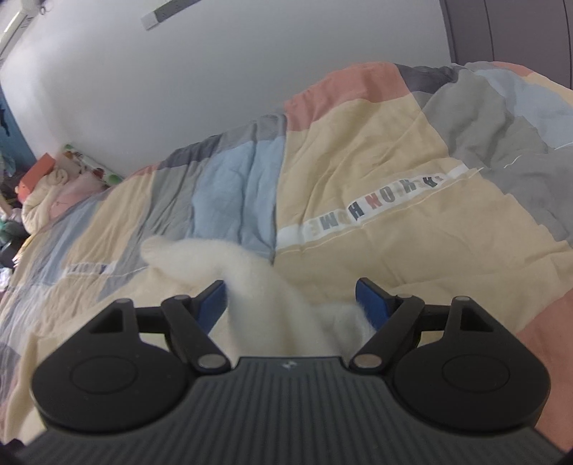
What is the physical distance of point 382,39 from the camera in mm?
1167

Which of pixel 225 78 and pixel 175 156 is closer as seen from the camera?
pixel 175 156

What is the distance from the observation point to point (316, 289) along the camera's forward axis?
7.93 inches

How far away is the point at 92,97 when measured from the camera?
1261mm

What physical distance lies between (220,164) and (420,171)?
12.73 inches

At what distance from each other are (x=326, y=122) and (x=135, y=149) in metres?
1.63

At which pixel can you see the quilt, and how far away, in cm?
[394, 161], 28.0 cm

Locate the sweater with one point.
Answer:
(258,286)

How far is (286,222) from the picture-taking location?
278 mm

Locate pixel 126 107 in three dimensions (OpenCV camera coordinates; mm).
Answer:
(-1032, -714, 1349)

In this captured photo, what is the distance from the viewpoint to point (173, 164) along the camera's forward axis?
1.726ft

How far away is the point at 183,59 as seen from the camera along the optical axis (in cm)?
121.6

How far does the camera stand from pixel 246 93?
1.37m

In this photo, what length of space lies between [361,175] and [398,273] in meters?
0.13

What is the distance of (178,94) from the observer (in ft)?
4.41

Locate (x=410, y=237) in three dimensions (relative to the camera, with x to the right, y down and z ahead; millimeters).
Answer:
(99, 14, 204)

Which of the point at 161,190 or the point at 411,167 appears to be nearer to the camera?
the point at 411,167

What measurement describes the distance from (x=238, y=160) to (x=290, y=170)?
0.416 feet

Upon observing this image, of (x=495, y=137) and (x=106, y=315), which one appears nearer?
(x=106, y=315)
